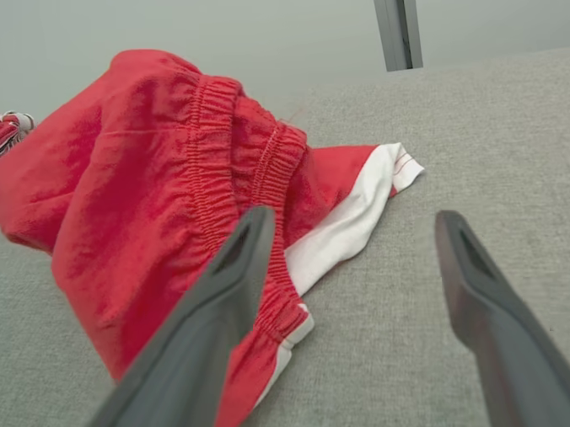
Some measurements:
[request] Estimate how far from the lens the spot at pixel x=550, y=216 is. [inches] Digits only.
[reply] 7.2
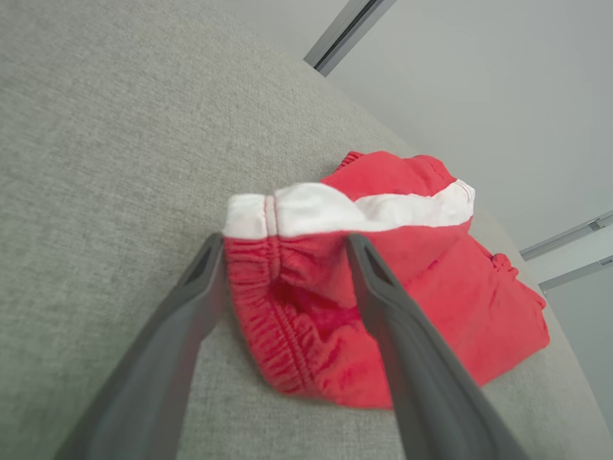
[request] Estimate how far from the lens the spot at pixel x=295, y=98 is. [inches] Digits only.
[reply] 9.8
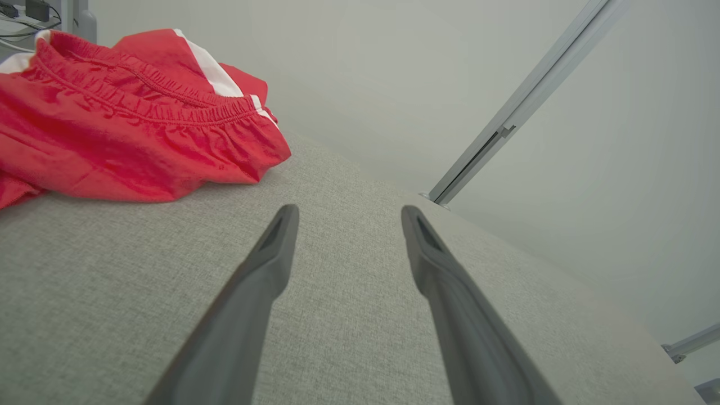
[request] Estimate how far from the lens the spot at pixel x=503, y=72 is. [inches] Digits only.
[reply] 23.3
